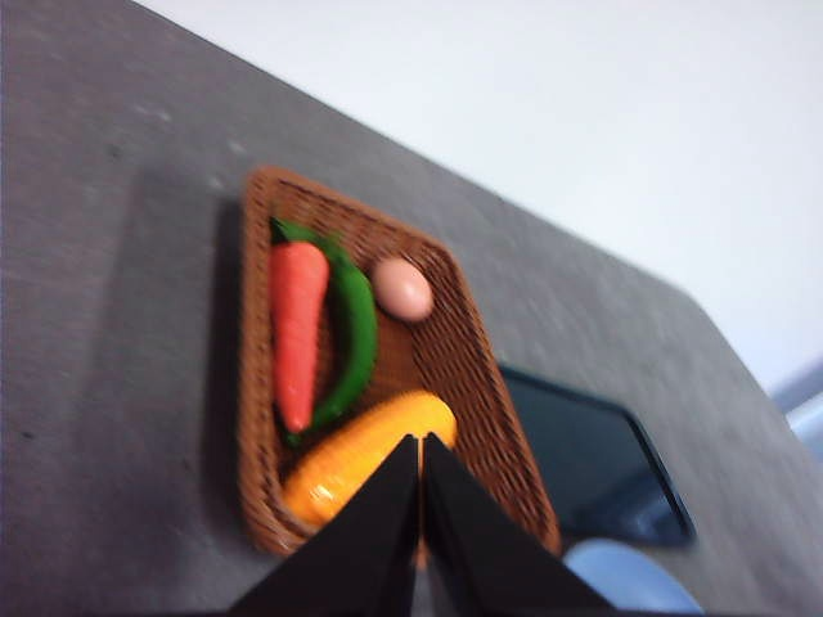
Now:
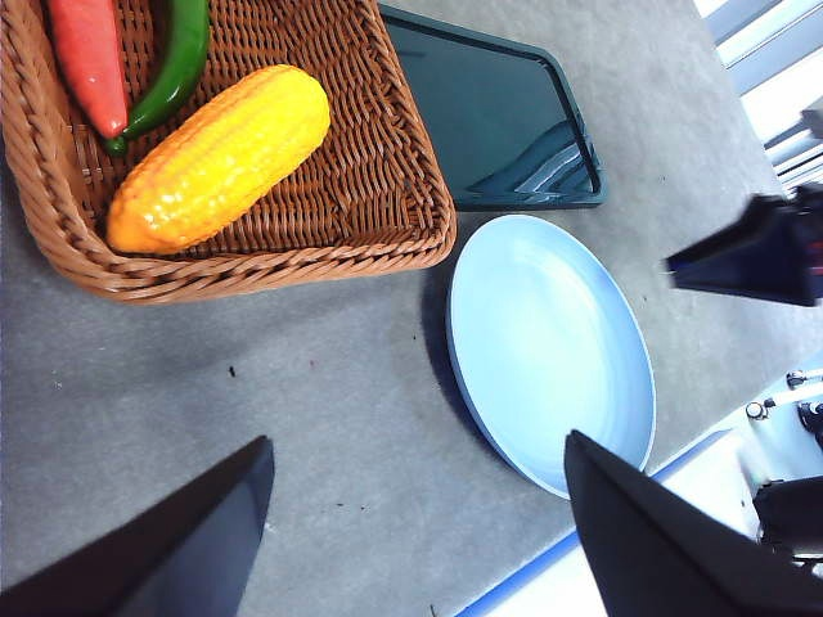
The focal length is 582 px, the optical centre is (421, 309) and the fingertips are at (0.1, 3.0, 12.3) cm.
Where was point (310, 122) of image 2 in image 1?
[441, 436]
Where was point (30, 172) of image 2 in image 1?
[252, 445]
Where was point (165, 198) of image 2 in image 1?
[329, 479]
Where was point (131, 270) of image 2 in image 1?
[303, 530]
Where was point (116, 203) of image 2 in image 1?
[291, 479]
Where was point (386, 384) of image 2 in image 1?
out of view
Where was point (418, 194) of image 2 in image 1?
[522, 504]
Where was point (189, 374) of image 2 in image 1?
out of view
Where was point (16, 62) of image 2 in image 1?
[259, 370]
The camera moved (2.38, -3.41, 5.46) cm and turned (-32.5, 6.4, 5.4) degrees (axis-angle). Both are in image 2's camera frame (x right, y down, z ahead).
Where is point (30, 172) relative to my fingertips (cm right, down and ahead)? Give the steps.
Same point in image 1: (252, 445)
Lens distortion: small
Corrected for the turn = (252, 445) rotated by (32.5, -6.4, -5.4) degrees = (170, 124)
Shift in x = 170 - 30 = 140 px
Pixels from centre = 170 - 421 = -251 px
Depth = (focal length * move right - pixels from centre * move ahead) / shift = (582 * 2.38 - (-251) * 5.46) / 140 = (1385.16 - (-1370.46)) / 140 = 2755.62 / 140 = 19.7 cm
Right of the camera = (x - centre x) * depth / focal length = (30 - 421) * 19.7 / 582 = -13.2 cm
Down from the camera = (y - centre y) * depth / focal length = (172 - 309) * 19.7 / 582 = -4.6 cm
From the fingertips = (right, down, depth) - fingertips = (-13.2, -4.6, 19.7) - (0.1, 3.0, 12.3) = (-13.3, -7.6, 7.4) cm
Would closing now pinch that exact spot? no
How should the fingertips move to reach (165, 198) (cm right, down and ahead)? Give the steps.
Same point in image 1: (329, 479)
Lens distortion: small
Corrected for the turn = (329, 479) rotated by (32.5, -6.4, -5.4) degrees = (261, 151)
Shift in x = 261 - 165 = 96 px
Pixels from centre = 261 - 421 = -160 px
Depth = (focal length * move right - pixels from centre * move ahead) / shift = (582 * 2.38 - (-160) * 5.46) / 96 = (1385.16 - (-873.6)) / 96 = 2258.76 / 96 = 23.5 cm
Right of the camera = (x - centre x) * depth / focal length = (165 - 421) * 23.5 / 582 = -10.3 cm
Down from the camera = (y - centre y) * depth / focal length = (198 - 309) * 23.5 / 582 = -4.5 cm
From the fingertips = (right, down, depth) - fingertips = (-10.3, -4.5, 23.5) - (0.1, 3.0, 12.3) = (-10.4, -7.5, 11.2) cm
Would closing now pinch that exact spot? no
